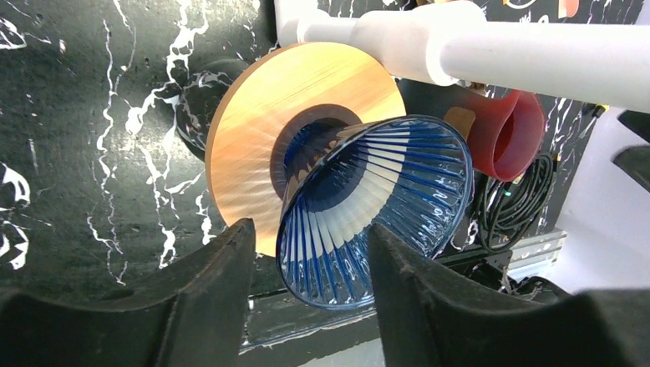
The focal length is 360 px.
Question: Does the gap between the lens and pixel 329,217 exceed 0.47 m? Yes or no?
Answer: no

Question: What's the distance to pixel 502,48 from the camera position, in metres? No need to be exact.
Answer: ~0.14 m

Question: Depth of pixel 40,238 minus depth of pixel 439,147, in metres? No need to be exact.
Answer: ~0.10 m

Question: Check whether the distance from the camera to pixel 159,145 is below 0.13 m. Yes or no?
Answer: no

Question: Depth check: which is nearer the camera, pixel 335,182 or pixel 452,201?
Answer: pixel 452,201

